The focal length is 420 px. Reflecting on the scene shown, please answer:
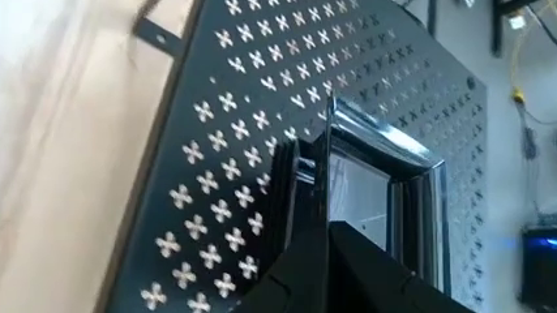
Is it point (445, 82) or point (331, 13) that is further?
point (445, 82)

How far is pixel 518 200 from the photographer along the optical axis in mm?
2430

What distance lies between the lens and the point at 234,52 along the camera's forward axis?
0.166 m

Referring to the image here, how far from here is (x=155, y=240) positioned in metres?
0.132

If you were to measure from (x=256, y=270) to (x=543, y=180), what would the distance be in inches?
121.77

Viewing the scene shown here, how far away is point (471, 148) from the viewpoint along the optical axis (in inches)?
10.61

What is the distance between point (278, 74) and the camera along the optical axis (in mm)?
178

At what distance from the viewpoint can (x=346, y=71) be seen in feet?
0.679

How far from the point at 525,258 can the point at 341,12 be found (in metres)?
2.591

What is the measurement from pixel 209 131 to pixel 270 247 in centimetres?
4.8

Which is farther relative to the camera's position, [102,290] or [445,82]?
[445,82]

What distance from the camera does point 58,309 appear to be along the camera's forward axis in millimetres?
231

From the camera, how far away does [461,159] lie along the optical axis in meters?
0.259

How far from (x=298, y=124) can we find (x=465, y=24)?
257.7cm

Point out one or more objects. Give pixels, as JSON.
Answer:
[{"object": "square plate", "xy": [380, 196]}]

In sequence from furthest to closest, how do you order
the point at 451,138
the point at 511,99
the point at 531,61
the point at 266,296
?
the point at 531,61
the point at 511,99
the point at 451,138
the point at 266,296

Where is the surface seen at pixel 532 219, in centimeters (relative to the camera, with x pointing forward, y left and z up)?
(249.8, -154.0, -38.2)

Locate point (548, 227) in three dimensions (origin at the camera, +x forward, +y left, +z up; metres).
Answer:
(2.355, -1.545, -0.406)
